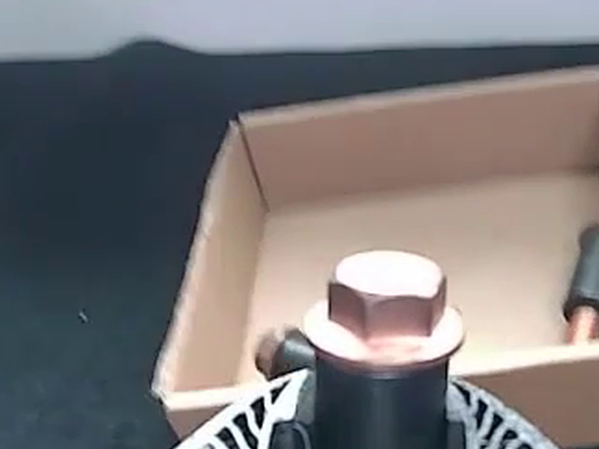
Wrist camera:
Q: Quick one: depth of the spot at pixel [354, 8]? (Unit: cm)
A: The z-distance from the camera to the spot at pixel [354, 8] is 47.1cm.
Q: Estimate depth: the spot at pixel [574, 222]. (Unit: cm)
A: In this image, the depth of the spot at pixel [574, 222] is roughly 33.0cm.
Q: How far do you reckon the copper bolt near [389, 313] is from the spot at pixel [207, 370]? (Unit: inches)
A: The distance separating the copper bolt near [389, 313] and the spot at pixel [207, 370] is roughly 7.0in.
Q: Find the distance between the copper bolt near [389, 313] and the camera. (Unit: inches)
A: The range from the camera to the copper bolt near [389, 313] is 4.3in.
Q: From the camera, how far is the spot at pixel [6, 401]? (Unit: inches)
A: The spot at pixel [6, 401] has a depth from the camera of 13.1in.
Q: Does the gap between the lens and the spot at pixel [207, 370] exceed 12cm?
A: yes
